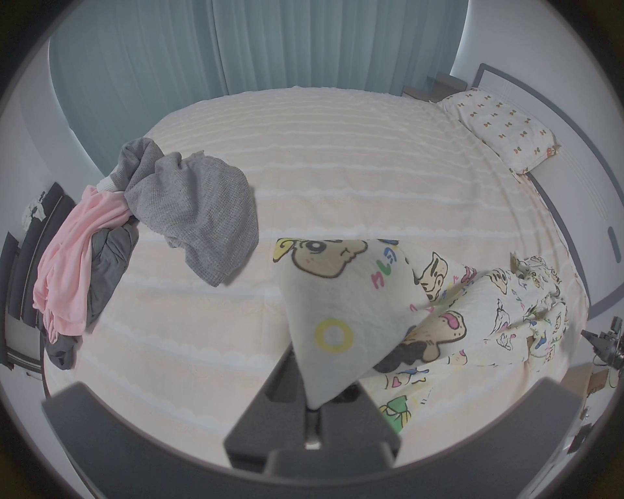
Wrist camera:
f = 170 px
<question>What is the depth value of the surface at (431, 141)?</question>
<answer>0.388 meters.</answer>
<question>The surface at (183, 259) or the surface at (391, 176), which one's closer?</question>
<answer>The surface at (183, 259).</answer>
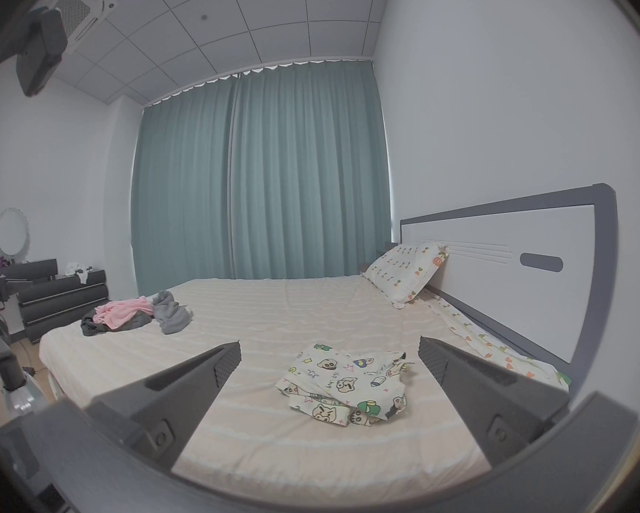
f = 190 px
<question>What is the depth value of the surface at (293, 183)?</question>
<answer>1.847 meters.</answer>
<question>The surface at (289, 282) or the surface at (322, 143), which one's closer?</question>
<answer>The surface at (289, 282).</answer>
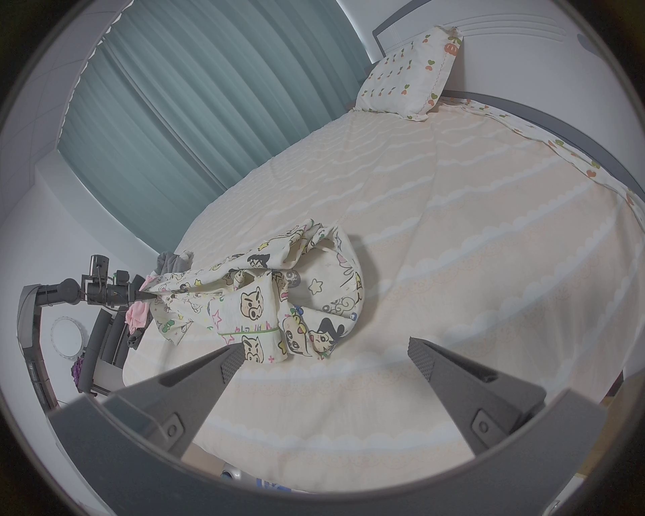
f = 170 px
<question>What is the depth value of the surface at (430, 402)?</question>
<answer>0.102 meters.</answer>
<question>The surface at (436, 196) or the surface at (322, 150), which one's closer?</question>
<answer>The surface at (436, 196).</answer>
